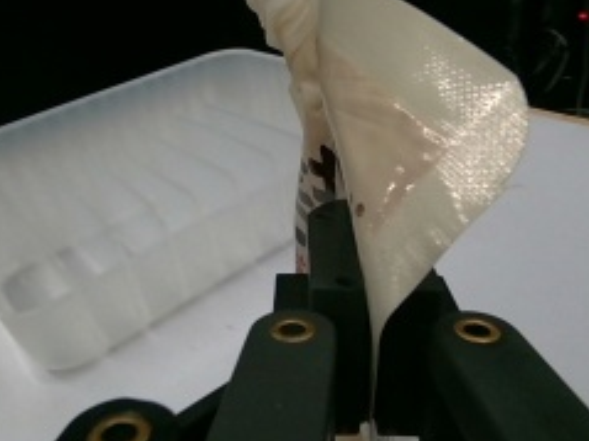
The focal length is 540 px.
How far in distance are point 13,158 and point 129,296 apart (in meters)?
0.139

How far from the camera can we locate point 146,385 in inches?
10.36

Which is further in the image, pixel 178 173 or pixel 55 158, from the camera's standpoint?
pixel 178 173

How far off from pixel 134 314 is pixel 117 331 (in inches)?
0.48

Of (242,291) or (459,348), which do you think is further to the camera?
(242,291)

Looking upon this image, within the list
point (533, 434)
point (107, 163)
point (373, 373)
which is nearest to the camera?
point (533, 434)

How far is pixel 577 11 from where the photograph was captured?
5.559 feet

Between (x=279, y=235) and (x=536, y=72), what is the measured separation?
176.6 centimetres

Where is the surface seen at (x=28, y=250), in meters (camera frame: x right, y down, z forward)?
(-0.177, 0.020, 0.359)

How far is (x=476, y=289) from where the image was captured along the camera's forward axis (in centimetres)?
28.4

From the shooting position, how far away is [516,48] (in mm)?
1622

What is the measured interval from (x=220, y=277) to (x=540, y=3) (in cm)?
175.0

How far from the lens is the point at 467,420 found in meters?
0.062

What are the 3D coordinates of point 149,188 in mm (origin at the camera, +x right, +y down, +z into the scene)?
(-105, -23, 391)

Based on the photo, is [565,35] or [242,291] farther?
[565,35]

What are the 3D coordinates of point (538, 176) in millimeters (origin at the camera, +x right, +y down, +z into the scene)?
(169, -31, 367)

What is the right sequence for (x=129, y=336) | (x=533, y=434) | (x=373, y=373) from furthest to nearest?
1. (x=129, y=336)
2. (x=373, y=373)
3. (x=533, y=434)

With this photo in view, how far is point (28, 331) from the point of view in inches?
9.95

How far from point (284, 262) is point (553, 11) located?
1.766 meters

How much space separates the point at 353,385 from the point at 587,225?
286 mm

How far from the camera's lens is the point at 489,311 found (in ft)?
0.883

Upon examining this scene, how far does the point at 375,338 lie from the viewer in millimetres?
81

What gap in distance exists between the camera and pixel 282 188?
313 mm
